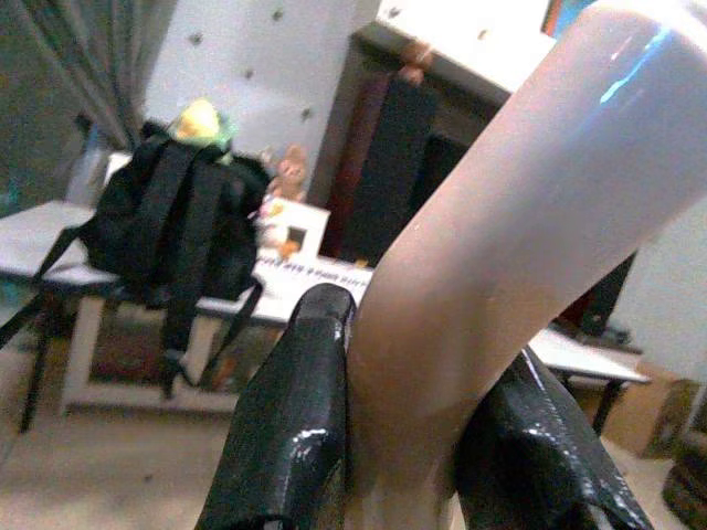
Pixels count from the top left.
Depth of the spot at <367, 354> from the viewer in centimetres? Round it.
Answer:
6 centimeters
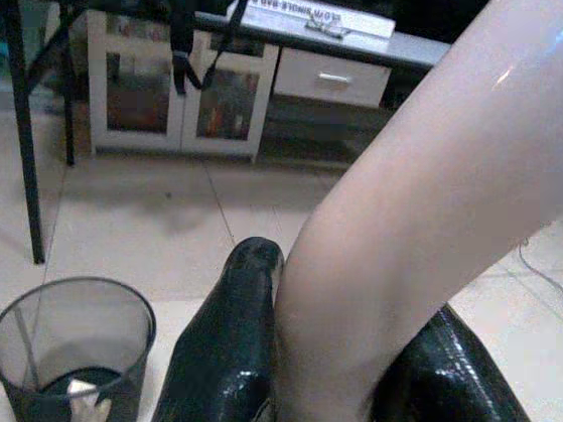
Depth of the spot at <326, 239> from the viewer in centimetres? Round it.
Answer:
6 centimeters
